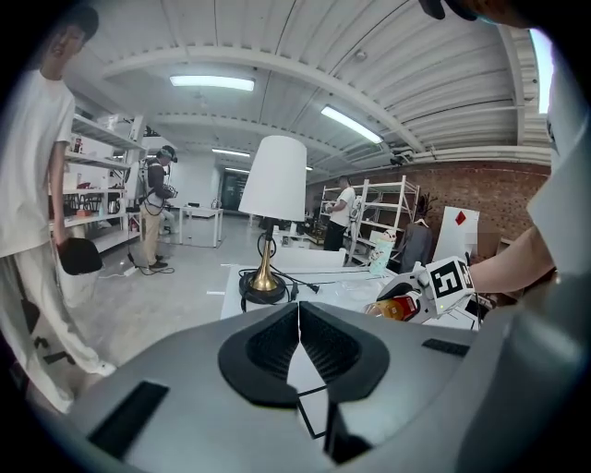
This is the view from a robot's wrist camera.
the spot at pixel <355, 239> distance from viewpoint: 3.17 metres
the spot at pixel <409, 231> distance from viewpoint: 2.05 metres
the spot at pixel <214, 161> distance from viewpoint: 4.62 metres
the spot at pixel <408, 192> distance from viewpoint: 2.46 metres
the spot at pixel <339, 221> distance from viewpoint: 2.38 metres
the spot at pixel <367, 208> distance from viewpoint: 3.45 metres
